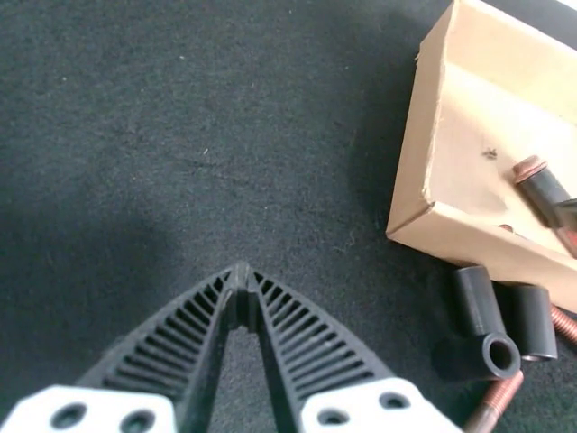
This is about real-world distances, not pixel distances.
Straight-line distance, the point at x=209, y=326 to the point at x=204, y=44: 17.0 cm.
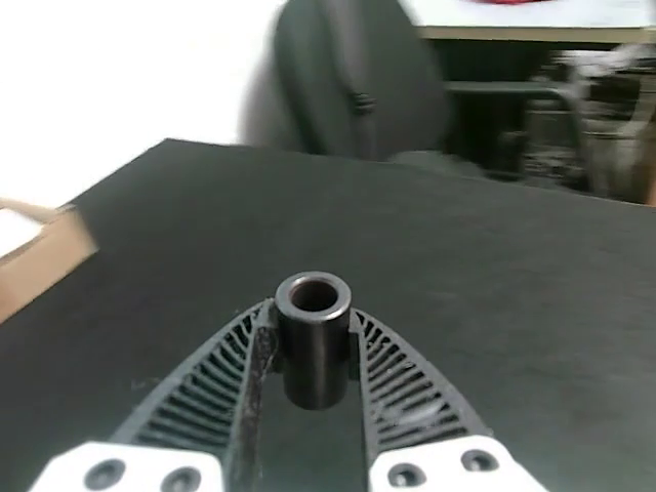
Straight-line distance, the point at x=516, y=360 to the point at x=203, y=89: 59.6 cm.
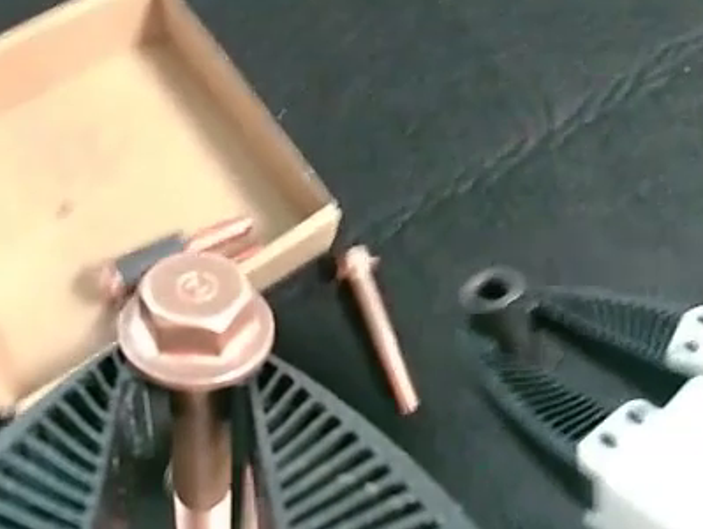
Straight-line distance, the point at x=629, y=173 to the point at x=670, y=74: 6.6 cm.
